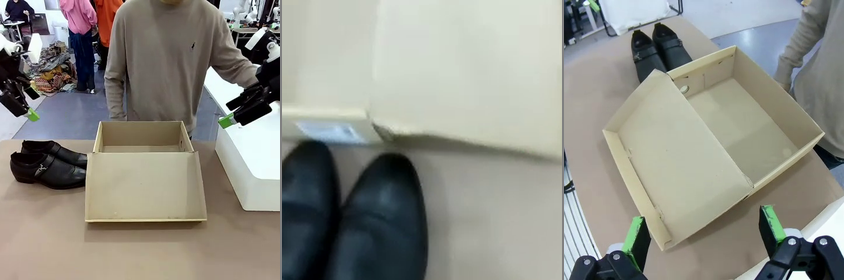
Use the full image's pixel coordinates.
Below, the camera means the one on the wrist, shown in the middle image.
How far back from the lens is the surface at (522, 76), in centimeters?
44.5 centimeters
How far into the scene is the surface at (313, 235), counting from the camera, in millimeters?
395 millimeters
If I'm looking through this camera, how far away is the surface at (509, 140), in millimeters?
419 millimeters
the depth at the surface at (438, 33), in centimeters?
38.2 centimeters
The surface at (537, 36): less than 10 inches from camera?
no
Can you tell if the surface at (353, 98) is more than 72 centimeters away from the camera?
no
